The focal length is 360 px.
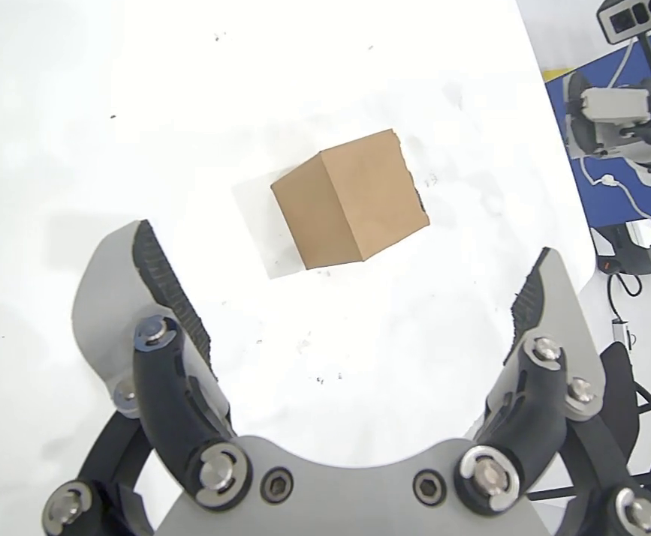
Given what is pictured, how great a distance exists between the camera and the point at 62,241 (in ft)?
0.727

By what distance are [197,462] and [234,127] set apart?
27.3 centimetres

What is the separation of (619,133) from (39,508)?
445mm

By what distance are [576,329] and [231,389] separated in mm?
238

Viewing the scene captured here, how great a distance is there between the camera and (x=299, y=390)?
304 millimetres

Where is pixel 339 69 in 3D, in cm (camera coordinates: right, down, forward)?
(1.4, -20.4, 35.2)

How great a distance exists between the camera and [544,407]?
0.239ft

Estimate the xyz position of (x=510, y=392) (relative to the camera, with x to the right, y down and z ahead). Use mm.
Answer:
(42, 28, 81)

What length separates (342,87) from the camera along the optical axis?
1.156 ft

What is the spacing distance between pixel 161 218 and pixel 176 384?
208 millimetres

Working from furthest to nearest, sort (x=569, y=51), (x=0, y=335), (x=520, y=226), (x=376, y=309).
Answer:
(x=569, y=51), (x=520, y=226), (x=376, y=309), (x=0, y=335)

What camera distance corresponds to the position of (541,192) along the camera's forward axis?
0.568 m

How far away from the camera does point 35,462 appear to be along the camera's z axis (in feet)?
0.687

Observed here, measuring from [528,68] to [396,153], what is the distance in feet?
1.699

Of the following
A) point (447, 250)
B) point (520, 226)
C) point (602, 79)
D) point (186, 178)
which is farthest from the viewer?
point (602, 79)

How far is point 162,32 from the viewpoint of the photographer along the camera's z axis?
259 millimetres

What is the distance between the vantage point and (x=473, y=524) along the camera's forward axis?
5.5 cm

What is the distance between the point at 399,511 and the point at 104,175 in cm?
25.5

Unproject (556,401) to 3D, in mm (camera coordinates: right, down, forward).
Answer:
(49, 29, 74)

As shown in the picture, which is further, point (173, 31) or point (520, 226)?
point (520, 226)

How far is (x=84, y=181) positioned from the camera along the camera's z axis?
22.8 centimetres

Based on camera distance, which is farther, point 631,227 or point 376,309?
point 631,227

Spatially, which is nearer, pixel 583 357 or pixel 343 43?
pixel 583 357
